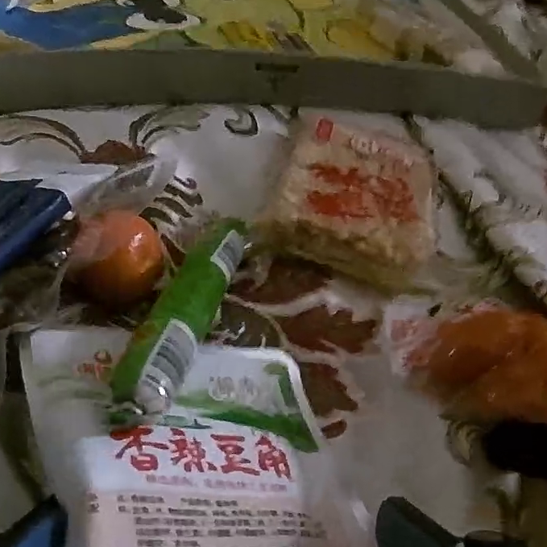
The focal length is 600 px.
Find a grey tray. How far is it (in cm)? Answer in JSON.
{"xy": [255, 86], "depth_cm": 30.1}
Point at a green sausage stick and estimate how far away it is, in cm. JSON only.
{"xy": [184, 311], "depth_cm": 17.7}
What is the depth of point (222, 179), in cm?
27.1
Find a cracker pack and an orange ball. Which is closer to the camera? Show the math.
Cracker pack: at (351, 200), depth ~ 24.7 cm
Orange ball: at (118, 254), depth ~ 20.4 cm
Comparison: 20.4 < 24.7
Closer to the camera: orange ball
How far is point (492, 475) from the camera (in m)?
0.190
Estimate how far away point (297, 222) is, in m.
0.237
